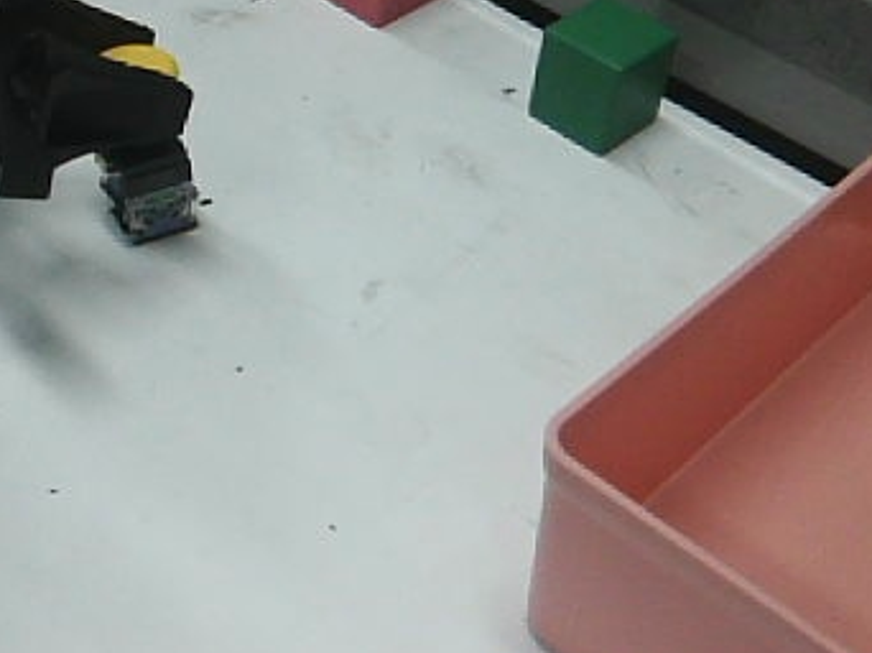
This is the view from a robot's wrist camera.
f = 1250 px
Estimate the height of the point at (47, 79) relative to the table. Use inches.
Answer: about 4 inches
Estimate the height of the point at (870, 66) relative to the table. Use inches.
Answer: about 3 inches
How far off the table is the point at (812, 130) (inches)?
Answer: about 1 inch
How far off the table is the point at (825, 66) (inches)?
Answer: about 2 inches
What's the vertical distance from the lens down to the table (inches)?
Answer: about 15 inches
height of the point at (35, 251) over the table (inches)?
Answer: about 0 inches
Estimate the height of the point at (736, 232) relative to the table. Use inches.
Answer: about 0 inches
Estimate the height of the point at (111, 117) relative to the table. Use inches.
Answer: about 3 inches
